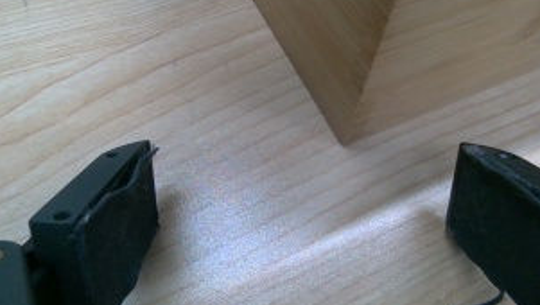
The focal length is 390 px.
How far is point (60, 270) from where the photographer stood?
0.199 feet

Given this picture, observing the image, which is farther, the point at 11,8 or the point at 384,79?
the point at 11,8

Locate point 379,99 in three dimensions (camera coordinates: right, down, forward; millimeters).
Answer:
(27, -13, 97)

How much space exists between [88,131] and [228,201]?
0.157 ft

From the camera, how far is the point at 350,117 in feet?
0.33

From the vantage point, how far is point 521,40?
0.337ft

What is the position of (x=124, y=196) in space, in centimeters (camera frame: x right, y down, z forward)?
(-2.7, 0.8, 7.2)

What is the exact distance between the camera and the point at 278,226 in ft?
0.33

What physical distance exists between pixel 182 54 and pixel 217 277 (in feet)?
0.24

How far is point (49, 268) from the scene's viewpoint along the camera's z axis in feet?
0.20

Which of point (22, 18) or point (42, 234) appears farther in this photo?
point (22, 18)

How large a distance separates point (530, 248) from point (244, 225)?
6.2 cm

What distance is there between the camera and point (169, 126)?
0.12 m

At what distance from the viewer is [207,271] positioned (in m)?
0.10

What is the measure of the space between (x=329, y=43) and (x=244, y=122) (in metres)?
0.04

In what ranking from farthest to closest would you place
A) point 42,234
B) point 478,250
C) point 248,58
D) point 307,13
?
point 248,58 > point 307,13 > point 478,250 > point 42,234

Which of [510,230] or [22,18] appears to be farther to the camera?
[22,18]

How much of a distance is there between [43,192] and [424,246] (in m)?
0.10

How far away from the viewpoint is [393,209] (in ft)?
0.34

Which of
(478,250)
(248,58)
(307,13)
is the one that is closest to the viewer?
(478,250)

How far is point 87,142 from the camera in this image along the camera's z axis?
0.370ft

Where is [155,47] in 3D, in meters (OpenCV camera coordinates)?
(-0.038, -0.035, 0.130)

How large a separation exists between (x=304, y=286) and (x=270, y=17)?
0.09m
